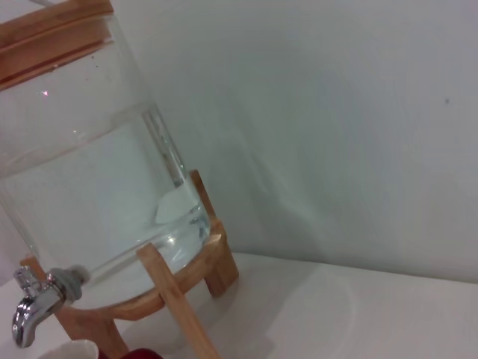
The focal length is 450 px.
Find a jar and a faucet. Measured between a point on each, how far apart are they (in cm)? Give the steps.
Jar: pixel (97, 186), depth ≈ 34.8 cm
Faucet: pixel (45, 295), depth ≈ 36.5 cm
Offset in the image plane ≈ 9.9 cm
Depth offset = 36.5 - 34.8 = 1.7 cm
Distance = √(offset in the image plane² + depth offset²) = √(9.9² + 1.7²) = 10.0 cm
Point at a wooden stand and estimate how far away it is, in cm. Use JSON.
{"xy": [213, 265], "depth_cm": 39.5}
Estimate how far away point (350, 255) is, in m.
0.48
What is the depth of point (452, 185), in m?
0.37
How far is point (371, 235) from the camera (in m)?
0.45
